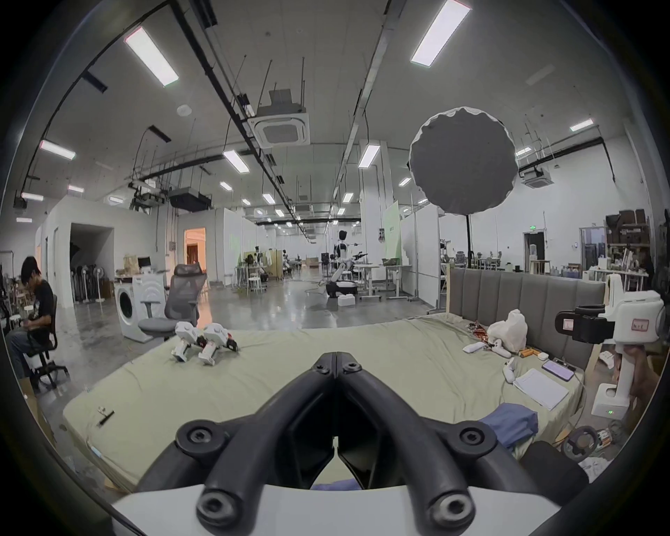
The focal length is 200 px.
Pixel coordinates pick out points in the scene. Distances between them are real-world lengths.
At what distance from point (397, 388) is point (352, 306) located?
3149 millimetres

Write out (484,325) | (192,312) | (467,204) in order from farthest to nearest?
1. (192,312)
2. (467,204)
3. (484,325)

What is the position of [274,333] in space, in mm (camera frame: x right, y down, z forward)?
(-392, 413, 1181)

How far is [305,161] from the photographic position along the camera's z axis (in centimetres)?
703.6

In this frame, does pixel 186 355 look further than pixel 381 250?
No

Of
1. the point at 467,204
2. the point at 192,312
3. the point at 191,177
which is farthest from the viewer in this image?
the point at 191,177

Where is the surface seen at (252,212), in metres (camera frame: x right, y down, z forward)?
(-3.398, -2.279, 7.444)

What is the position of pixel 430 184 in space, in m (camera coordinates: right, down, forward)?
(0.707, -0.632, 1.289)

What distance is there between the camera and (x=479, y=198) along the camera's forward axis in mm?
1181

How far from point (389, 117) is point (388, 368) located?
20.533ft

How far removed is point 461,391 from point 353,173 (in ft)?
24.977

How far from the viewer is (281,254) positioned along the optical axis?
743.6 cm

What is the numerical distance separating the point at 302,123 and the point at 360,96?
1.564m

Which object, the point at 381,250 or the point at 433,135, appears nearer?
the point at 433,135

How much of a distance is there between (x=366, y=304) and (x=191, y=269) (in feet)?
10.148

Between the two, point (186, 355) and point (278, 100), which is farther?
point (278, 100)

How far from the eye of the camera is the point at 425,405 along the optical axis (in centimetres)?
47.9

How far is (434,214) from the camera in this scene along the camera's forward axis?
2.838 metres

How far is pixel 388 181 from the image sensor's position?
629.1cm

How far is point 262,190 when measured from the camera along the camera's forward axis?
24.024 feet

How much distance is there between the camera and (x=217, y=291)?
576.8 centimetres

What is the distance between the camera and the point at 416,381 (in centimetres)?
61.9

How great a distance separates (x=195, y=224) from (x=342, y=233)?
18.831 ft
